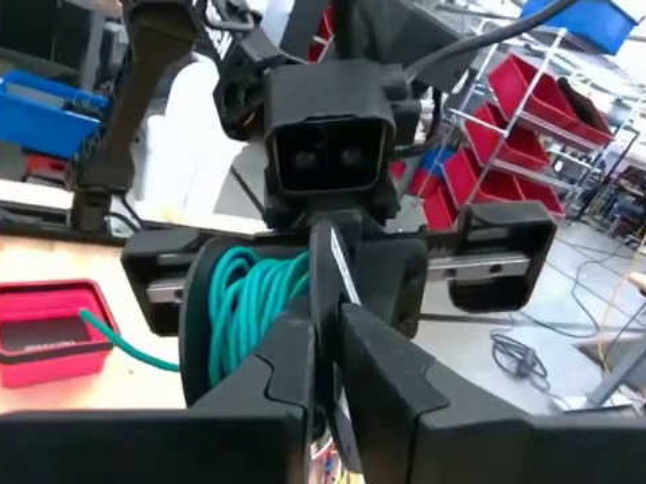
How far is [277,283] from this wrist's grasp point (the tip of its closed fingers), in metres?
0.023

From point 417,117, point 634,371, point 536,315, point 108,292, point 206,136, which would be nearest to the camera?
point 417,117

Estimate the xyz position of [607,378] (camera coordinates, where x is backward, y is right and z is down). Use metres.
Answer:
(-2.478, 1.534, 0.741)

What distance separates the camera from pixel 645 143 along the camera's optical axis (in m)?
4.579

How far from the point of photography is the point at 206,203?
7.187 feet

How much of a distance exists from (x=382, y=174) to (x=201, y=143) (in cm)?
188.7

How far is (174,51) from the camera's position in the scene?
0.479 meters

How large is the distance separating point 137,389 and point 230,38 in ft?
1.206

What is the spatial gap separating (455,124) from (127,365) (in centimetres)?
318.1

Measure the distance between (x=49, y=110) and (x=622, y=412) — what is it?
3.165 meters

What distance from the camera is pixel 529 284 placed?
0.670 ft

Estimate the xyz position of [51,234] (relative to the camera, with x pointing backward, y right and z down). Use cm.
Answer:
(-61.4, -40.3, -1.1)

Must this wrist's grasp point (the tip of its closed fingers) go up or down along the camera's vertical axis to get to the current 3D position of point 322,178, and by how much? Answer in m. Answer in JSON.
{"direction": "up", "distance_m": 0.046}

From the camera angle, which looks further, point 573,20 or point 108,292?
point 573,20

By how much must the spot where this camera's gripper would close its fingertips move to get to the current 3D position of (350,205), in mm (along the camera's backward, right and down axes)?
(-84, 10, -35)

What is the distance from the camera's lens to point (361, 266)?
173mm

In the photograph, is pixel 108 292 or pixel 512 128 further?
pixel 512 128

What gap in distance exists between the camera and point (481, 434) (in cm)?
4.6

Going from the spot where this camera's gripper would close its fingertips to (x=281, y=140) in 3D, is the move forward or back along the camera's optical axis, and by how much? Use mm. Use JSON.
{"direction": "forward", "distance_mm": 55}

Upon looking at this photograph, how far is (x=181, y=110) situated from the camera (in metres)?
1.801

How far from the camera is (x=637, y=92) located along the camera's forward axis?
4484mm

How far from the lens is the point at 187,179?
80.33 inches

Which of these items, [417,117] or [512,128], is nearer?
[417,117]

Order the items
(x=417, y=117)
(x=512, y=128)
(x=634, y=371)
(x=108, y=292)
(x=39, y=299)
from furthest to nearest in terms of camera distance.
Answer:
(x=512, y=128), (x=634, y=371), (x=108, y=292), (x=39, y=299), (x=417, y=117)

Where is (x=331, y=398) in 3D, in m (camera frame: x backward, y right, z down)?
(-0.099, 0.002, 0.035)

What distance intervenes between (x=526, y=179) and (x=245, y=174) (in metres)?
2.135

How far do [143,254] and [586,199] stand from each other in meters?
5.782
